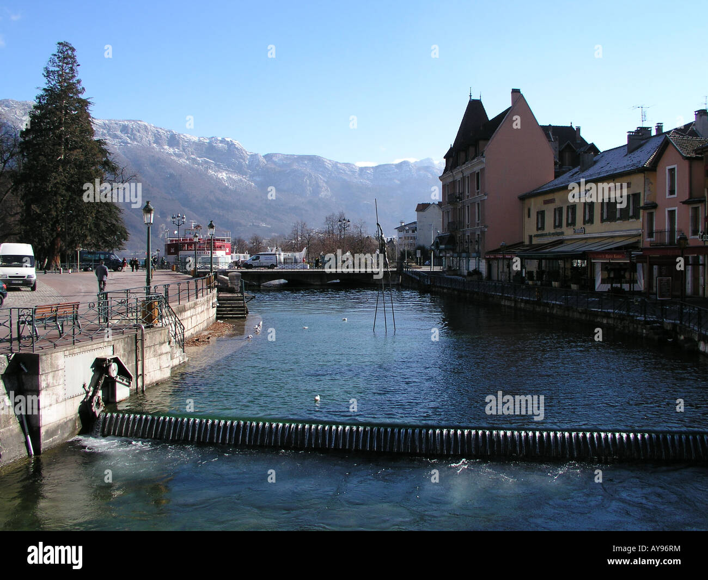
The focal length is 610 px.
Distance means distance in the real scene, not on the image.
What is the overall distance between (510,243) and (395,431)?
5455cm

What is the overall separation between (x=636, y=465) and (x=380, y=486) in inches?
222

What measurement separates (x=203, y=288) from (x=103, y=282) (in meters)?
7.32

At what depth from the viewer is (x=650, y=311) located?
2923 centimetres

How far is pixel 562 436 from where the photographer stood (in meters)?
13.8

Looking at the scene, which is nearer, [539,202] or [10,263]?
[10,263]

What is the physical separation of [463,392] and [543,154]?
5232 cm

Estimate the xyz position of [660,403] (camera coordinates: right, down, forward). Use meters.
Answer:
(8.53, 3.16, 17.02)

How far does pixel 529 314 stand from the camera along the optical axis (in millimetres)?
39656

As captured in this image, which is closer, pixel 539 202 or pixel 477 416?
pixel 477 416

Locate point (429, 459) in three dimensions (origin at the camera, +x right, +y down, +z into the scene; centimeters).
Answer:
(169, 379, 1370)

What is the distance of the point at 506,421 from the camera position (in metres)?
15.5

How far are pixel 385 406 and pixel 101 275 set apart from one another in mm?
16881

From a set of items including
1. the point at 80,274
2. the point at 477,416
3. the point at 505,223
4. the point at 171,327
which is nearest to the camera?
the point at 477,416

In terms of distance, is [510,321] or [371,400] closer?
[371,400]

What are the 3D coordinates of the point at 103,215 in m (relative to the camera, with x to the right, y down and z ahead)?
(-26.27, -7.76, 64.12)

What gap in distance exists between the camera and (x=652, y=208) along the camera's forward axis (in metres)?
38.8

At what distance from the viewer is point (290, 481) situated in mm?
12570

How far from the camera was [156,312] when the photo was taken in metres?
21.6

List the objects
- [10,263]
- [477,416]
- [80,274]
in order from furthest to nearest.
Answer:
[80,274], [10,263], [477,416]

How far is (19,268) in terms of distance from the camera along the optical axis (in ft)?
109

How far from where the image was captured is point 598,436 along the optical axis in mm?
13789

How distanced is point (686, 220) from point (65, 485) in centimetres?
3526
